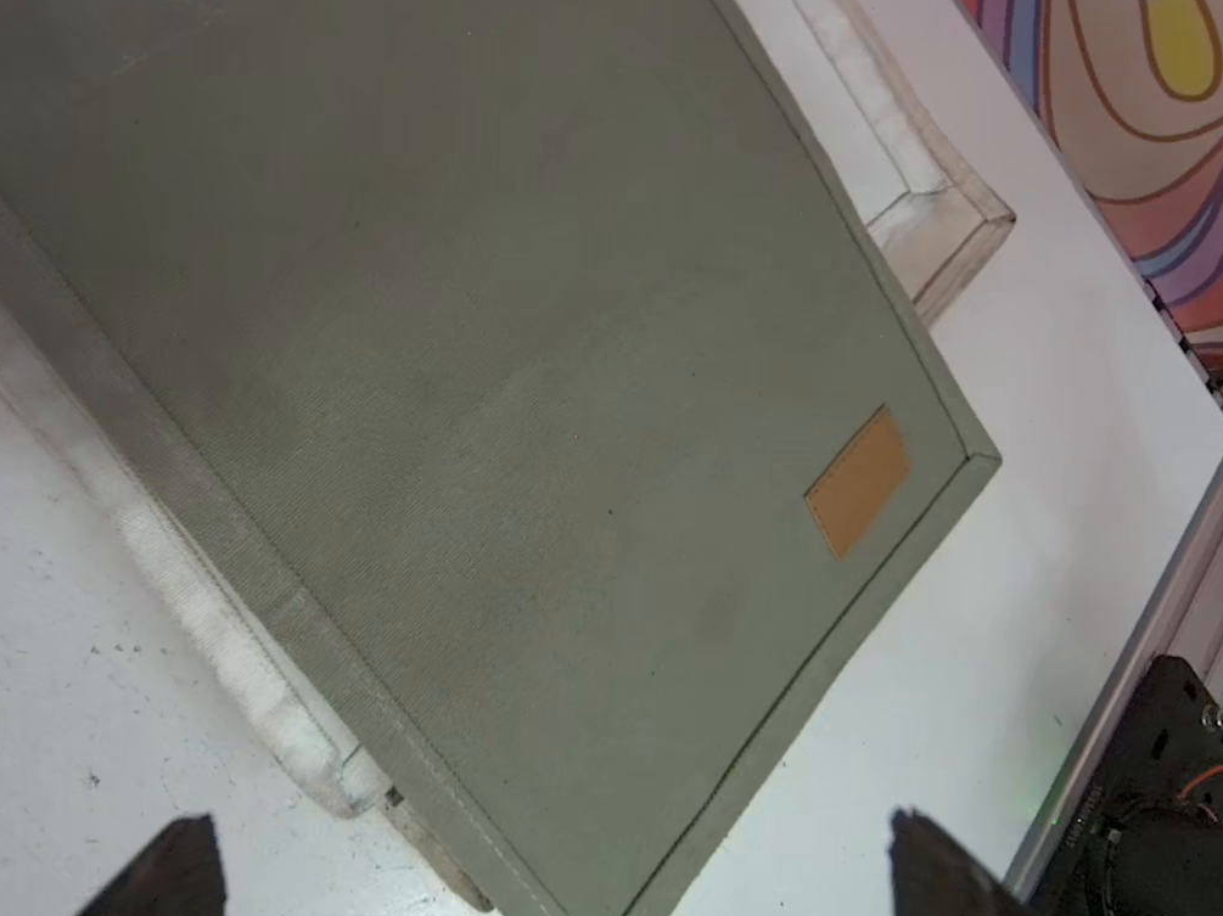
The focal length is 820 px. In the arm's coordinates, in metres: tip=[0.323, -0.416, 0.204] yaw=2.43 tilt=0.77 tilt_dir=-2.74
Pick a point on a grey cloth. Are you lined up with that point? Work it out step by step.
Grey cloth: pixel (381, 175)
Where the gripper would land if it went straight down: (340, 705)
Offset right in the image ≈ 0.004 m
Offset up in the image ≈ 0.144 m
Image right, in the arm's axes = (cos(yaw), sin(yaw)) = (cos(2.43), sin(2.43)) = (-0.757, 0.653)
Image up, in the arm's axes = (-sin(yaw), cos(yaw)) = (-0.653, -0.757)
Move = offset right · image right + offset up · image up = 0.004 · (-0.757, 0.653) + 0.144 · (-0.653, -0.757) = (-0.097, -0.106) m
New position = tip + move = (0.323, -0.416) + (-0.097, -0.106) = (0.226, -0.522) m
Length of the move = √((-0.097)² + (-0.106)²) = 0.144 m
Lined up (within 0.02 m)? 0.144 ≥ 0.02, so no
